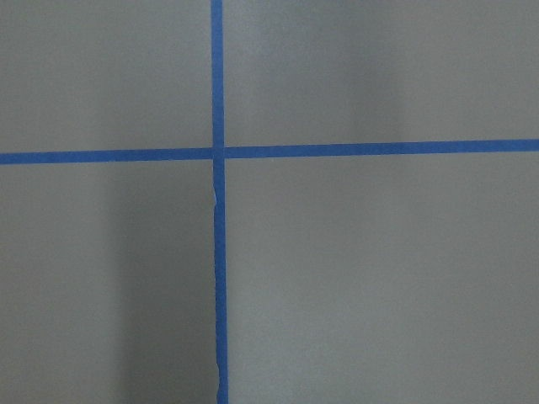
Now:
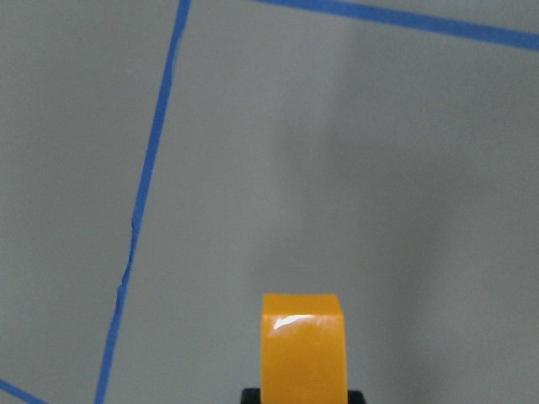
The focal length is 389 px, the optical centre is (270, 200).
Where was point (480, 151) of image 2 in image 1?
[33, 242]
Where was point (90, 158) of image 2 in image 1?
out of view
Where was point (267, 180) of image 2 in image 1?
out of view
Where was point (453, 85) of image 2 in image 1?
[0, 199]
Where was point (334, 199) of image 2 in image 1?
out of view
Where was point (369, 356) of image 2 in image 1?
out of view
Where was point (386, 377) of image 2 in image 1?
out of view
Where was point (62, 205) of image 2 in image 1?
out of view
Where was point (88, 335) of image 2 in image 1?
out of view
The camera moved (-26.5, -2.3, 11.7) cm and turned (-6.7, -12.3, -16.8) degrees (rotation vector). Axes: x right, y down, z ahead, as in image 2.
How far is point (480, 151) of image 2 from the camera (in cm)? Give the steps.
Same point in image 1: (33, 242)
Lens distortion: small
With the camera's turn undone = (33, 242) rotated by (6.7, 12.3, 16.8) degrees = (139, 143)
Parallax in x = 139 − 480 = -341 px
Pixels from centre = 139 − 270 = -131 px
Depth = (focal length × move right − pixels from centre × move ahead) / parallax = (389 × (-26.5) − (-131) × 11.7) / (-341) = (-10308.5 − (-1532.7)) / (-341) = -8775.8 / (-341) = 25.7 cm
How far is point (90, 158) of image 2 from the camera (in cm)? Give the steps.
Same point in image 1: out of view, so can't triangulate
Depth by eye ≈ 33.6 cm
